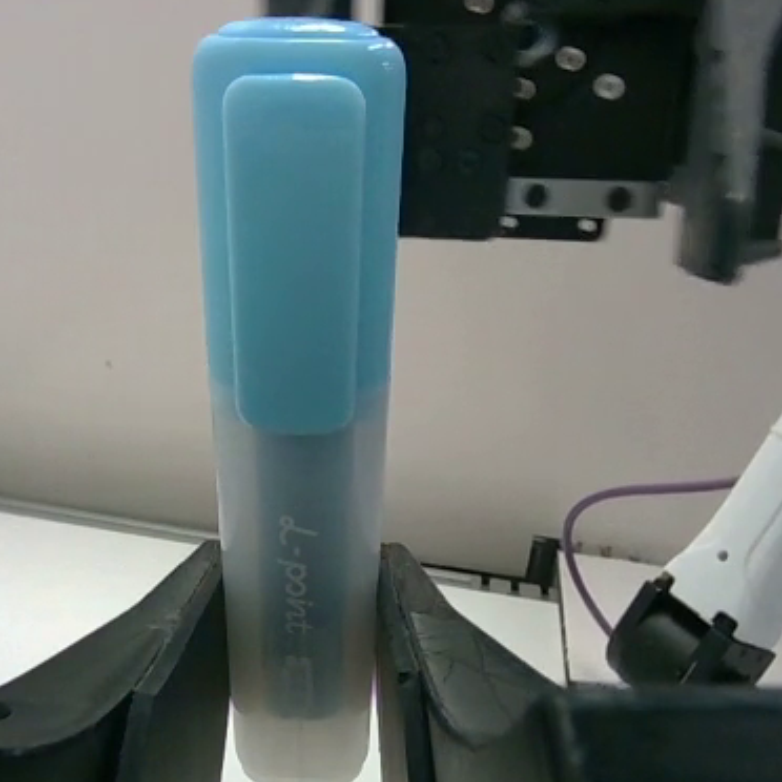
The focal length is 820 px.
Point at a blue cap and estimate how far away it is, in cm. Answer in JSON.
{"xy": [297, 99], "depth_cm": 8.5}
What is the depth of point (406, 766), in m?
0.082
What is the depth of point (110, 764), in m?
0.069
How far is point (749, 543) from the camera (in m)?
0.473
